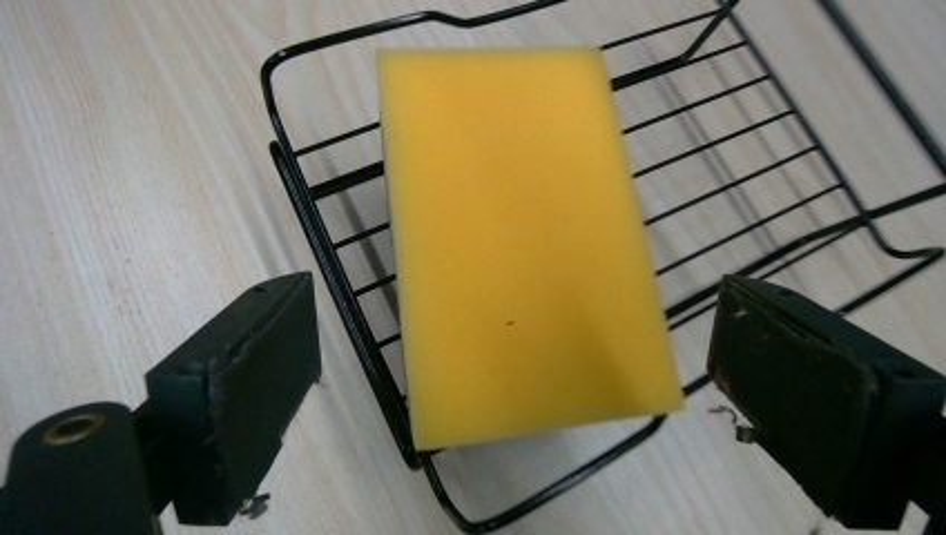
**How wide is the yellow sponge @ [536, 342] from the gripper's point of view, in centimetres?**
I'd estimate 6.5 cm.

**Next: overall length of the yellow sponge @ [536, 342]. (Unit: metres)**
Approximately 0.104 m.

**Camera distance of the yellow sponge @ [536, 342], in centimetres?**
Looks like 11.7 cm.

